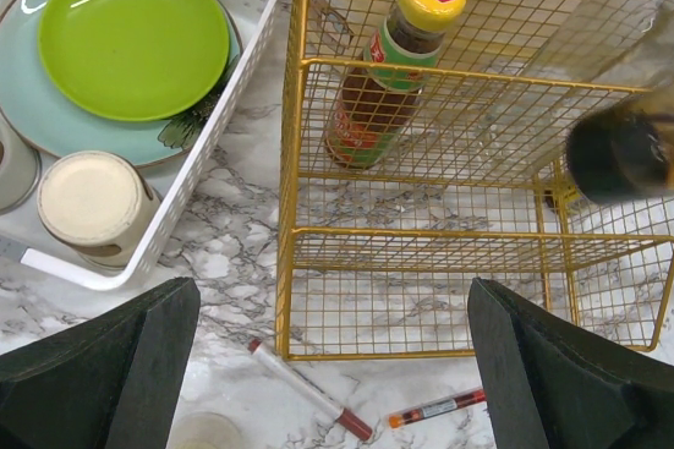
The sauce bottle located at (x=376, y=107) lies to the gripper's right.
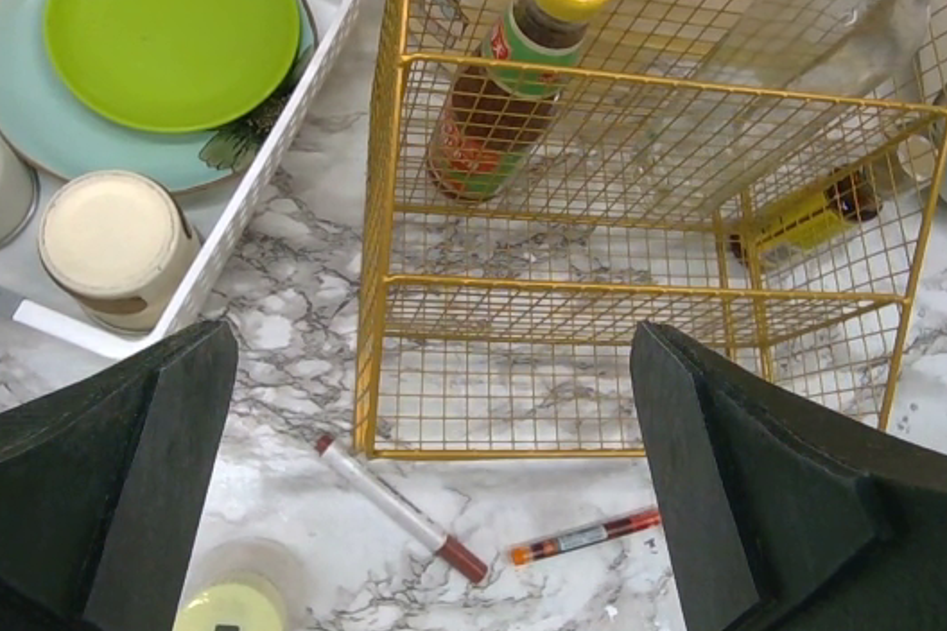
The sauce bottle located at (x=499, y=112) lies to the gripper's right.
